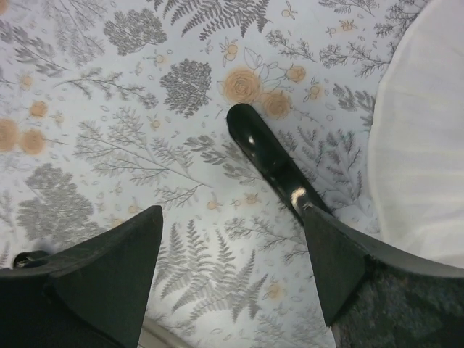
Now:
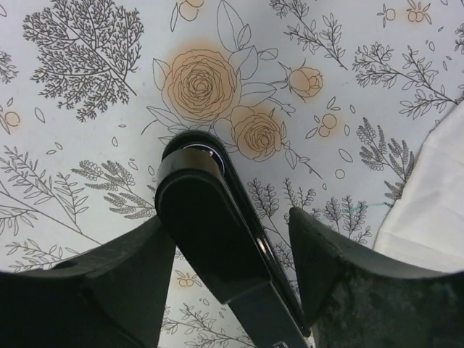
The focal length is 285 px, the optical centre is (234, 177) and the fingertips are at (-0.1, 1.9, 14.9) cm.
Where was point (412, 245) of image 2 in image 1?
[392, 152]
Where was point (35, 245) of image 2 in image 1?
[167, 189]
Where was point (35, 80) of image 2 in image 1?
[165, 104]
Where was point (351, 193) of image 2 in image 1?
[341, 128]
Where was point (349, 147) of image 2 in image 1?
[330, 101]
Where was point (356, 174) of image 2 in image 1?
[340, 116]
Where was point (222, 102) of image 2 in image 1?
[254, 93]
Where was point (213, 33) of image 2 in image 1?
[243, 63]
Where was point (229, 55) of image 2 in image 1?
[253, 71]
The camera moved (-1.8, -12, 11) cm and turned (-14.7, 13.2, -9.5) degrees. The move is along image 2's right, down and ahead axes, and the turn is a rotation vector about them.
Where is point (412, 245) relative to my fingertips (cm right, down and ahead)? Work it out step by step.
Same point in image 1: (392, 152)
Lens distortion: small
Corrected for the turn = (392, 152) rotated by (14.7, -13.2, 9.5) degrees = (327, 102)
Shift in y = 102 - 245 = -143 px
Pixels from centre = 102 - 177 = -75 px
Depth = (focal length * move down - pixels from centre * move ahead) / shift = (285 * (-12) - (-75) * 11) / (-143) = (-3420 - (-825)) / (-143) = -2595 / (-143) = 18.1 cm
Right of the camera = (x - centre x) * depth / focal length = (412 - 234) * 18.1 / 285 = 11.3 cm
Down from the camera = (y - centre y) * depth / focal length = (245 - 177) * 18.1 / 285 = 4.3 cm
From the fingertips = (right, down, depth) - fingertips = (11.3, 4.3, 18.1) - (-0.1, 1.9, 14.9) = (11.4, 2.4, 3.2) cm
Would closing now pinch that exact spot? no
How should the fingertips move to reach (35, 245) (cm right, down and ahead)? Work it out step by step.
Same point in image 1: (167, 189)
Lens distortion: small
Corrected for the turn = (167, 189) rotated by (14.7, -13.2, 9.5) degrees = (94, 94)
Shift in y = 94 - 245 = -151 px
Pixels from centre = 94 - 177 = -83 px
Depth = (focal length * move down - pixels from centre * move ahead) / shift = (285 * (-12) - (-83) * 11) / (-151) = (-3420 - (-913)) / (-151) = -2507 / (-151) = 16.6 cm
Right of the camera: about -11.8 cm
Down from the camera: about 4.0 cm
From the fingertips = (right, down, depth) - fingertips = (-11.8, 4.0, 16.6) - (-0.1, 1.9, 14.9) = (-11.7, 2.1, 1.7) cm
Would closing now pinch that exact spot? no
